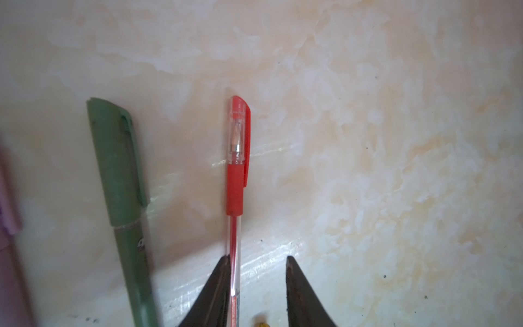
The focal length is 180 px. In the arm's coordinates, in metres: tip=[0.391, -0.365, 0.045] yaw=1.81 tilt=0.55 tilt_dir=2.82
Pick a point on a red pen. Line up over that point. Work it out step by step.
Red pen: pixel (235, 226)
Spot straight below the gripper: (242, 241)
Error right in the picture: about -0.005 m
Error up in the picture: about 0.010 m
Picture right, in the arm's axes = (cos(yaw), sin(yaw)) = (cos(1.81), sin(1.81)) = (-0.237, 0.972)
Picture up, in the arm's axes = (-sin(yaw), cos(yaw)) = (-0.972, -0.237)
Move = error right * picture right + error up * picture up = -0.005 * (-0.237, 0.972) + 0.010 * (-0.972, -0.237) = (-0.009, -0.007) m
Target = tip + move = (0.391, -0.365) + (-0.009, -0.007) = (0.382, -0.372) m
Length of the move = sqrt((-0.009)^2 + (-0.007)^2) = 0.011 m
Lined up before the move (within 0.02 m)? 0.011 < 0.02, so yes
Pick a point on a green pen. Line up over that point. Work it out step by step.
Green pen: pixel (124, 226)
Spot straight below the gripper: (242, 241)
Error right in the picture: about -0.063 m
Error up in the picture: about 0.020 m
Picture right, in the arm's axes = (cos(yaw), sin(yaw)) = (cos(1.81), sin(1.81)) = (-0.237, 0.972)
Picture up, in the arm's axes = (-sin(yaw), cos(yaw)) = (-0.972, -0.237)
Move = error right * picture right + error up * picture up = -0.063 * (-0.237, 0.972) + 0.020 * (-0.972, -0.237) = (-0.005, -0.066) m
Target = tip + move = (0.391, -0.365) + (-0.005, -0.066) = (0.386, -0.431) m
Length of the move = sqrt((-0.005)^2 + (-0.066)^2) = 0.066 m
Lined up before the move (within 0.02 m)? 0.066 >= 0.02, so no
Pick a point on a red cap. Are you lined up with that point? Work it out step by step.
Red cap: pixel (240, 133)
Spot straight below the gripper: (242, 241)
Error right in the picture: about -0.004 m
Error up in the picture: about 0.066 m
Picture right, in the arm's axes = (cos(yaw), sin(yaw)) = (cos(1.81), sin(1.81)) = (-0.237, 0.972)
Picture up, in the arm's axes = (-sin(yaw), cos(yaw)) = (-0.972, -0.237)
Move = error right * picture right + error up * picture up = -0.004 * (-0.237, 0.972) + 0.066 * (-0.972, -0.237) = (-0.063, -0.020) m
Target = tip + move = (0.391, -0.365) + (-0.063, -0.020) = (0.328, -0.385) m
Length of the move = sqrt((-0.063)^2 + (-0.020)^2) = 0.066 m
Lined up (within 0.02 m)? 0.066 >= 0.02, so no
